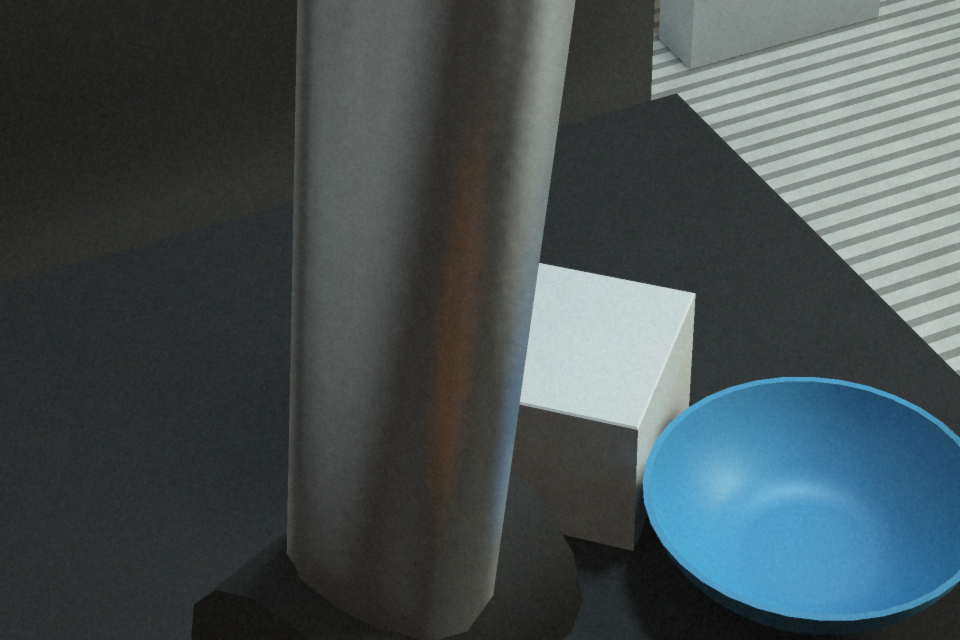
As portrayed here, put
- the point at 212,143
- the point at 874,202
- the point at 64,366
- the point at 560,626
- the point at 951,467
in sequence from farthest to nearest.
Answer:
the point at 874,202
the point at 212,143
the point at 64,366
the point at 951,467
the point at 560,626

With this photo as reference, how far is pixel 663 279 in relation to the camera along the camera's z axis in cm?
97.5

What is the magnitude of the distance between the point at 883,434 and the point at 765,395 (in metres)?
0.05

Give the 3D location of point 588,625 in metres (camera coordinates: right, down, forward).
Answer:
(0.044, 0.123, 0.803)

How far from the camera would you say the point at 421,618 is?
592 mm

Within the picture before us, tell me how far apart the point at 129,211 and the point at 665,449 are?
1.188 ft

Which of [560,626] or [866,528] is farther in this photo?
[866,528]

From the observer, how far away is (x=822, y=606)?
0.80 meters

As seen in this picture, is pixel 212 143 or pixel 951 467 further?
pixel 212 143

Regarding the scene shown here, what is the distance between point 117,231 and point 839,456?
1.360 ft

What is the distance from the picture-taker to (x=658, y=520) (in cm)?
79.7

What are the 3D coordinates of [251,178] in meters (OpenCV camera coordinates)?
(-0.123, -0.076, 1.074)

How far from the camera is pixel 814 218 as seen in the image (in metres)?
2.12

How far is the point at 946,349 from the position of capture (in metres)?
1.95

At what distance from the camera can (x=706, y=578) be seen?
2.518 ft

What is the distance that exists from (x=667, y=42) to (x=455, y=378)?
190.6 centimetres

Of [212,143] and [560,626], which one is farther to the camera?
[212,143]

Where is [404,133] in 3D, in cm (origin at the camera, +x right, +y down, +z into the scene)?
(-1.7, -4.3, 46.1)

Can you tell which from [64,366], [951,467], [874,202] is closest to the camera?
[951,467]

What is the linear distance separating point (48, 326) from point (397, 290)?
1.639 feet

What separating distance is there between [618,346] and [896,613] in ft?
0.53

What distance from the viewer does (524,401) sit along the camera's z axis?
2.636 ft

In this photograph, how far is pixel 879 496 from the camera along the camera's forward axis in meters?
0.84
